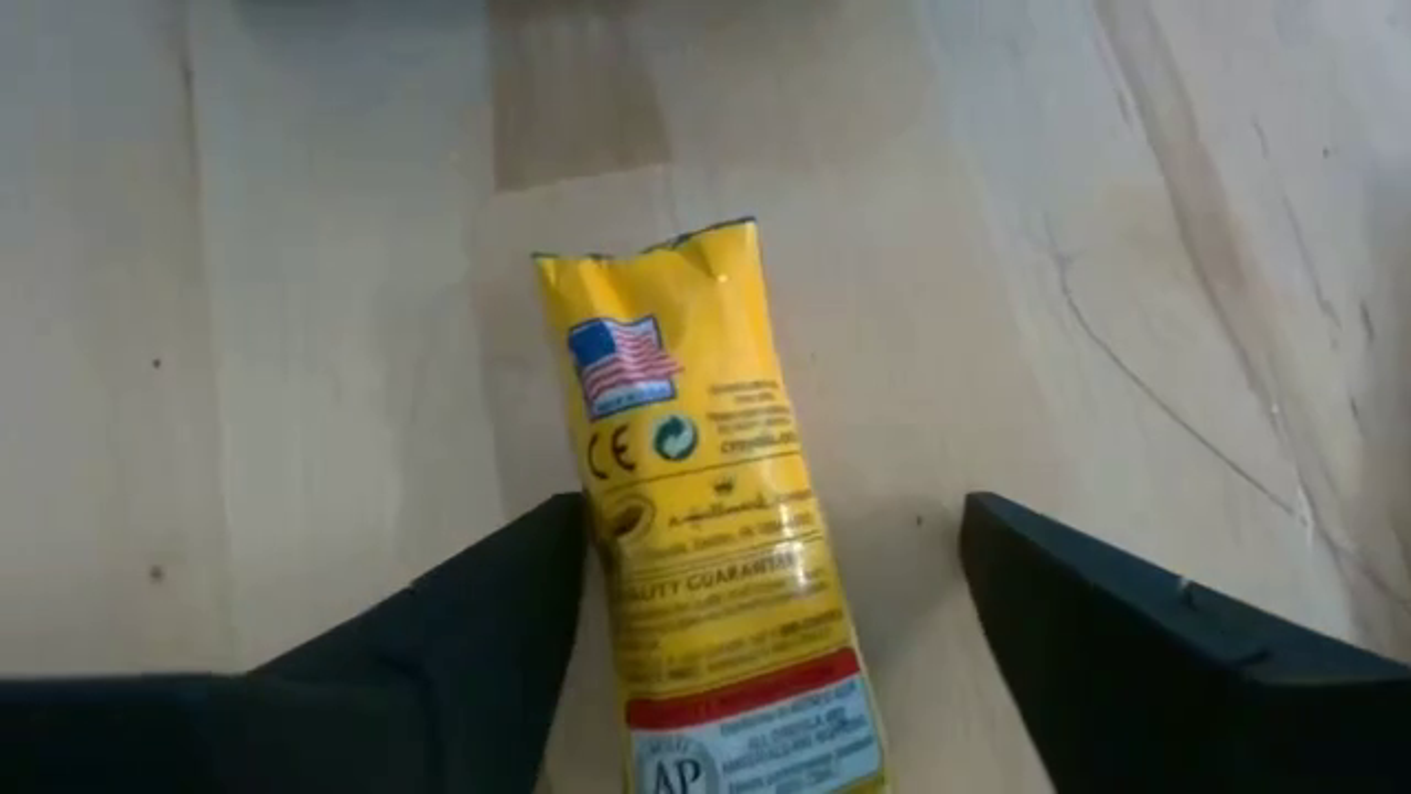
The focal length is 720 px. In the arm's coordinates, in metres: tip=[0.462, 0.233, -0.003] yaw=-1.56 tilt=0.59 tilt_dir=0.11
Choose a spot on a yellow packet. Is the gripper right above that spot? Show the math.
Yellow packet: at (708, 530)
Where the gripper would land: (788, 517)
Gap right in the image ≈ -0.010 m
Gap up in the image ≈ -0.003 m
Image right, in the arm's axes = (cos(yaw), sin(yaw)) = (cos(-1.56), sin(-1.56)) = (0.011, -1.000)
Image up, in the arm's axes = (-sin(yaw), cos(yaw)) = (1.000, 0.011)
Move = gap right × image right + gap up × image up = -0.010 × (0.011, -1.000) + (-0.003) × (1.000, 0.011) = (-0.003, 0.010) m
Goal = tip + move = (0.462, 0.233) + (-0.003, 0.010) = (0.459, 0.243) m
Distance to move = √((-0.003)² + 0.010²) = 0.010 m
Lined up (within 0.02 m)? 0.010 < 0.02, so yes
